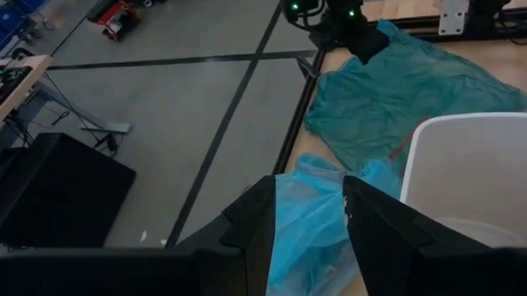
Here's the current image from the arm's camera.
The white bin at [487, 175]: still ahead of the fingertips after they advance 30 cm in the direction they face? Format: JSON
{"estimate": false}
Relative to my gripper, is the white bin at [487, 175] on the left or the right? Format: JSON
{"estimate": "right"}
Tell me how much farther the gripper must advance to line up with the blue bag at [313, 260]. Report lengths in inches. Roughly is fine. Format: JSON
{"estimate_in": 10}
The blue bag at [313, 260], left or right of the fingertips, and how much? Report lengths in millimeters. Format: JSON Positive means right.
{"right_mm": 31}
